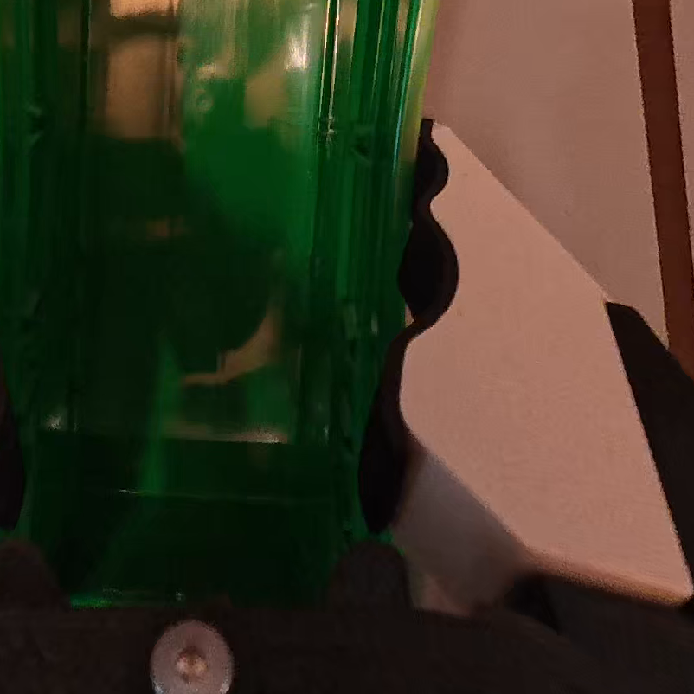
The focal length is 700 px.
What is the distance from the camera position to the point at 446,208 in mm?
107

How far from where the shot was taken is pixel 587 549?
0.239 ft

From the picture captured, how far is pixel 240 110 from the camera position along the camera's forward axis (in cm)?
20.7

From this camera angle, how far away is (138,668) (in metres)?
0.06

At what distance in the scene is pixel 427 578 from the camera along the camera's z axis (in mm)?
83

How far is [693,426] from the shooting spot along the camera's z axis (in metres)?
0.09

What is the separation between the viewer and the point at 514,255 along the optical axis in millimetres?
101

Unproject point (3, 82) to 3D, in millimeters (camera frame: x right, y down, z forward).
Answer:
(-66, -51, 118)

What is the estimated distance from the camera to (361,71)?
164 mm

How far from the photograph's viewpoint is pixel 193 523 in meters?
0.24
